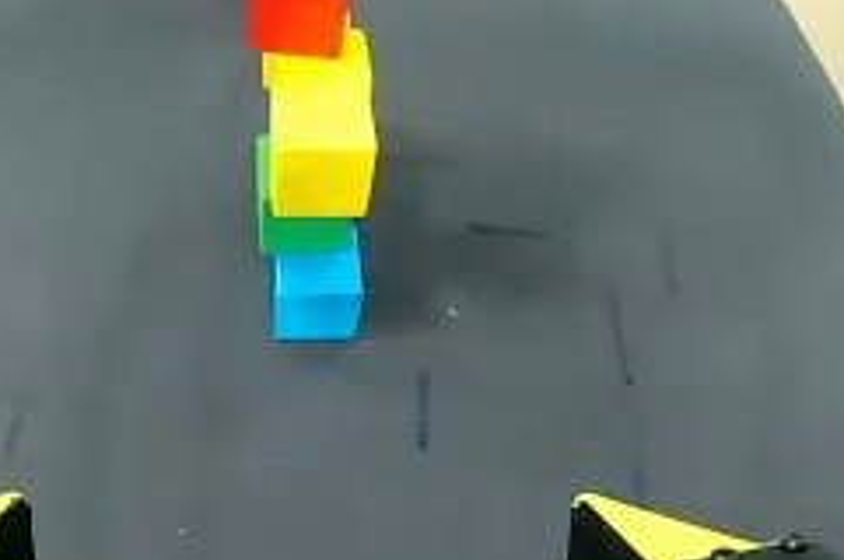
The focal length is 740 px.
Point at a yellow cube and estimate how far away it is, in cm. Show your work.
Position in the image: (323, 124)
Endpoints: (323, 85), (323, 215)
Size in the image = 215 - 85 = 130 px
Physical size ≈ 4.0 cm
Depth = focal length * physical size / size in the image = 740 * 4.0 / 130 = 22.8 cm
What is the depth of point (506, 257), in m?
0.30
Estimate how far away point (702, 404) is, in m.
0.27
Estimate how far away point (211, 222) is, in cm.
30.5
